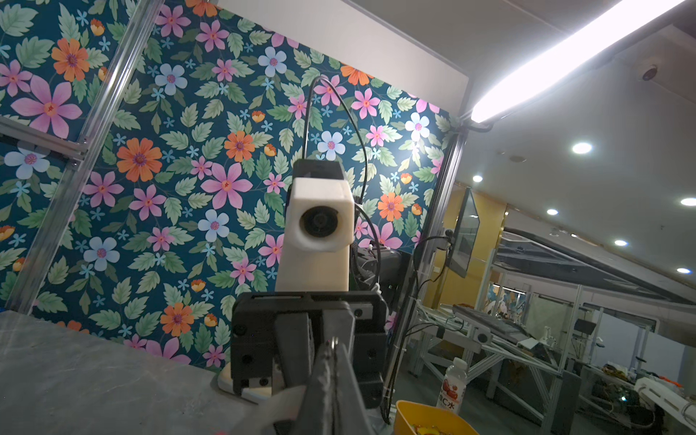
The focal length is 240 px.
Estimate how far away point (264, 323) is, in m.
0.152
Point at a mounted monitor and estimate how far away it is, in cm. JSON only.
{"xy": [467, 221], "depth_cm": 70.6}
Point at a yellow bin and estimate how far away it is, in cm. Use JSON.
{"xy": [419, 414], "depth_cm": 69.3}
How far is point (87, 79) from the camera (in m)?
0.618
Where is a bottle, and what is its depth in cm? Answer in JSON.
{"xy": [450, 397], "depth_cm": 76.8}
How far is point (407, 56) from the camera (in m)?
0.873
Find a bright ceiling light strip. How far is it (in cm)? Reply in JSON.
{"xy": [593, 37], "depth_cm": 41.9}
